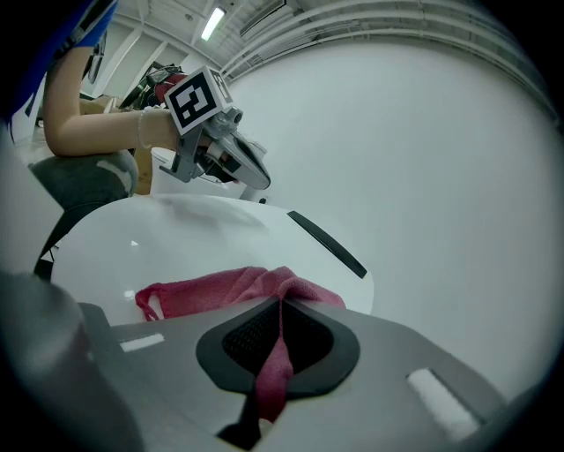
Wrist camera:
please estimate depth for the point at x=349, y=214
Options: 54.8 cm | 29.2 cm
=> 54.8 cm
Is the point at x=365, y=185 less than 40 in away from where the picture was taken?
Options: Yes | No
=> Yes
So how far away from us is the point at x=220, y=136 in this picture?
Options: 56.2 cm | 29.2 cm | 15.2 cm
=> 15.2 cm
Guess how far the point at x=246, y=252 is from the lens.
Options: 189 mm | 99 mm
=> 189 mm
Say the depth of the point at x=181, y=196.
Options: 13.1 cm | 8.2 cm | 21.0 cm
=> 21.0 cm
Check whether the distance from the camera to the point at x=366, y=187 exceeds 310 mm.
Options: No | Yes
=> Yes
